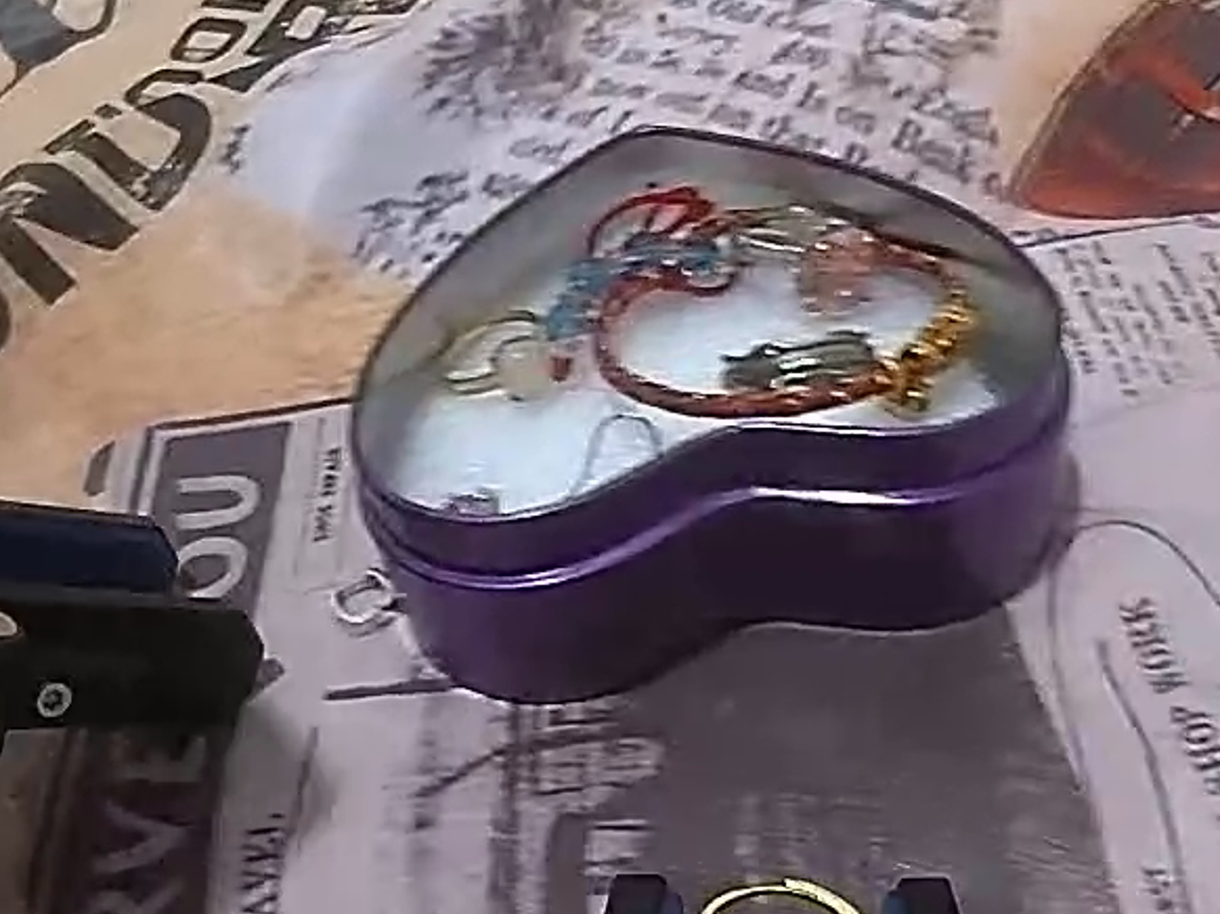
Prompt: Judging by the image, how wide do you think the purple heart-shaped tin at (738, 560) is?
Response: About 9.8 cm.

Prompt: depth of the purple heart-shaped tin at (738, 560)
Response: About 17.2 cm.

